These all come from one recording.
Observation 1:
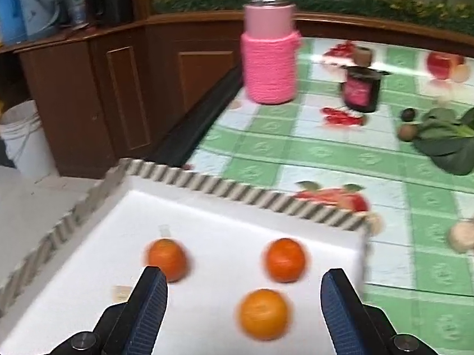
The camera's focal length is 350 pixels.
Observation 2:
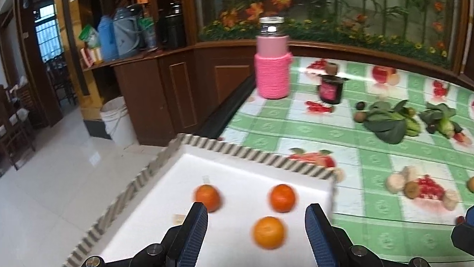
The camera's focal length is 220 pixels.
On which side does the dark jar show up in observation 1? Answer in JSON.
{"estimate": "right"}
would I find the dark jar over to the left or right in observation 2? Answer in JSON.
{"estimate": "right"}
